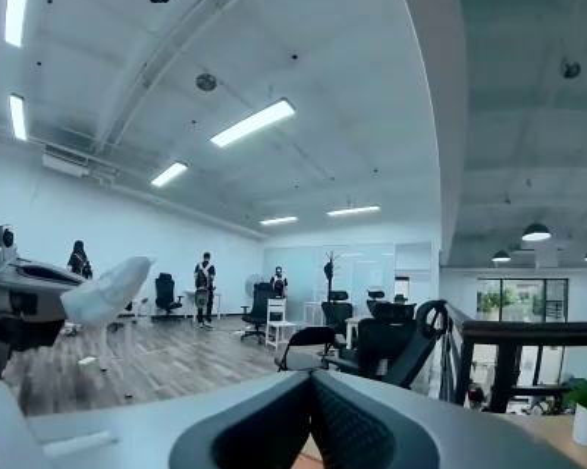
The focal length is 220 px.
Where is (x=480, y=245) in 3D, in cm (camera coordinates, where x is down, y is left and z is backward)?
(14.9, -470.8, -455.8)

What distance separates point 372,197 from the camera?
18.257 ft

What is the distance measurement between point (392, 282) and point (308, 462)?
5.16 m

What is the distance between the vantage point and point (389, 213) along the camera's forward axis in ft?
17.34

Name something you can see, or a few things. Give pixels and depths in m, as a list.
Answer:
- wad [109, 289]: 0.156 m

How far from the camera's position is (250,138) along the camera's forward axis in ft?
12.79

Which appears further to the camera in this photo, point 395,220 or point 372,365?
point 395,220

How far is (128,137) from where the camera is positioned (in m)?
3.74

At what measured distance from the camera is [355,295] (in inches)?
198.54

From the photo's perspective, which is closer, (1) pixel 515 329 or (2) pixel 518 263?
(1) pixel 515 329

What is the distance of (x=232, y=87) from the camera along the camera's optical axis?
2.80 metres

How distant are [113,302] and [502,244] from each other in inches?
267.86

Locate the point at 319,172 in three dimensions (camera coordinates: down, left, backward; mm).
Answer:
(-1376, -550, -4847)

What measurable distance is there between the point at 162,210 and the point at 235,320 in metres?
3.42

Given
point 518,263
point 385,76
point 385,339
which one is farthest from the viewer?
point 518,263

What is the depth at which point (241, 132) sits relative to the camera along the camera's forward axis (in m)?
2.55

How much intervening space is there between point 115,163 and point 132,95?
1.80 m

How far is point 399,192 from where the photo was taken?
5.08m
